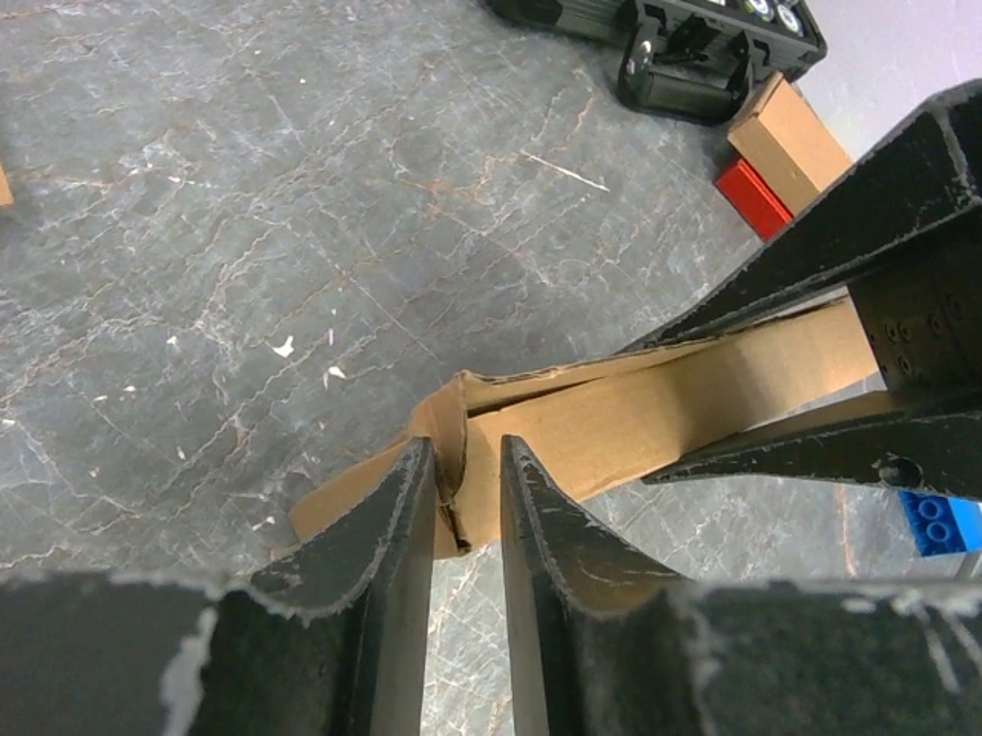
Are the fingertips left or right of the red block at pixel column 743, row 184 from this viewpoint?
left

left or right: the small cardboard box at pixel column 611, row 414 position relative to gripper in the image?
right

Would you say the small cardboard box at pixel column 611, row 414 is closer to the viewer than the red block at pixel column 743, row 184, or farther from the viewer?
closer

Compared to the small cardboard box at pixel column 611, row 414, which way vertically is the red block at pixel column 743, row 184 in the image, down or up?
up

